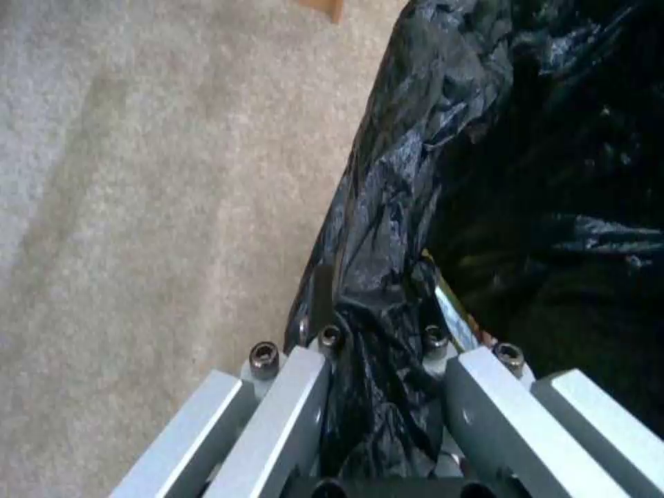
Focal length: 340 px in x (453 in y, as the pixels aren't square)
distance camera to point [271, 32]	55.4 cm
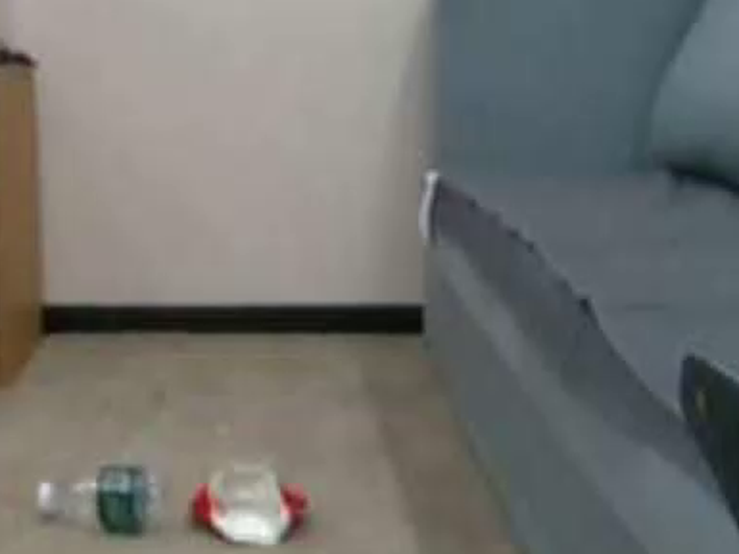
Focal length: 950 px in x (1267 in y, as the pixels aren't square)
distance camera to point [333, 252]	205.1 cm
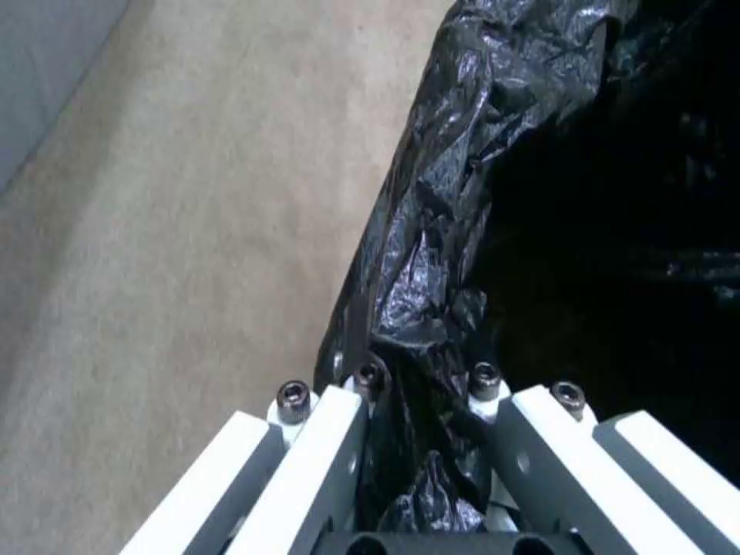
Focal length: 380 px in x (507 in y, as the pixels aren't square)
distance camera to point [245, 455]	7.8 cm
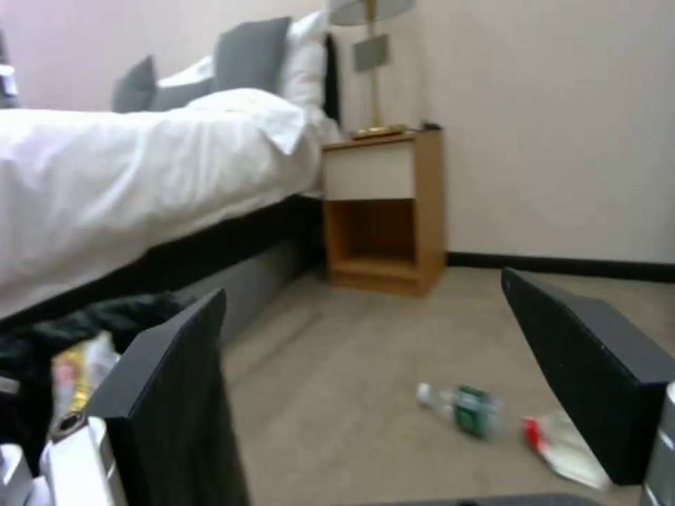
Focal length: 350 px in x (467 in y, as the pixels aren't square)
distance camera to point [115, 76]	228.4 cm
